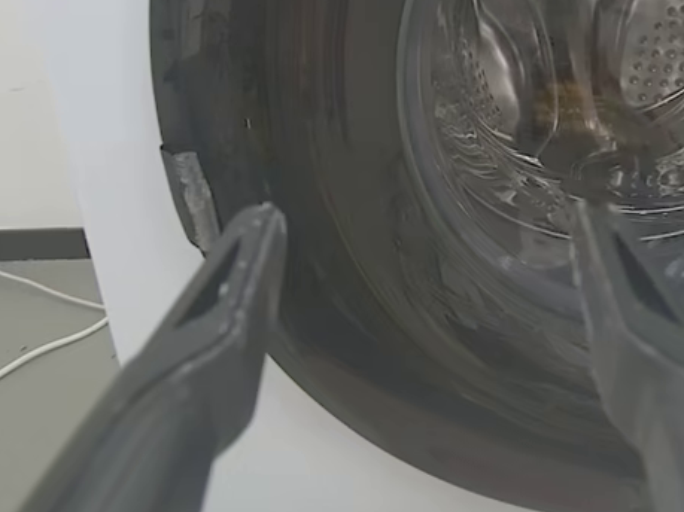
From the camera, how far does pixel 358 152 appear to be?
323mm

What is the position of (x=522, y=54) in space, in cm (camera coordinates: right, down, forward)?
(8.8, -9.9, 34.5)

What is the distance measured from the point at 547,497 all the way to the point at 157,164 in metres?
0.272

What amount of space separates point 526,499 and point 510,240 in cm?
14.7

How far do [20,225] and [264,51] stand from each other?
93.1 centimetres

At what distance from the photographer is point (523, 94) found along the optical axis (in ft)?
1.170

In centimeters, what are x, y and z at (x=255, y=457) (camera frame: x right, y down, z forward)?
(-5.0, 11.9, 45.9)

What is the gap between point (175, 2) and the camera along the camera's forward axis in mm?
278

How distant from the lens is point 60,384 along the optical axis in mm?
937

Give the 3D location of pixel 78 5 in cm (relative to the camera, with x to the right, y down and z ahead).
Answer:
(-10.7, -10.2, 30.4)

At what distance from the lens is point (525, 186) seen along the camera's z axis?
0.378 meters

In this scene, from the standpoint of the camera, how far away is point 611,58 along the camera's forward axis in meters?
0.349

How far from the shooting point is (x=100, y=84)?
0.323 m

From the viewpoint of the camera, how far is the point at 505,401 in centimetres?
38.7

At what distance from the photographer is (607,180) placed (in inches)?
15.23

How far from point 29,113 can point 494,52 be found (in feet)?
2.705

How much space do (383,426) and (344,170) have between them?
0.466 ft

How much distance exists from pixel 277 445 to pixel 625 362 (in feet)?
1.284
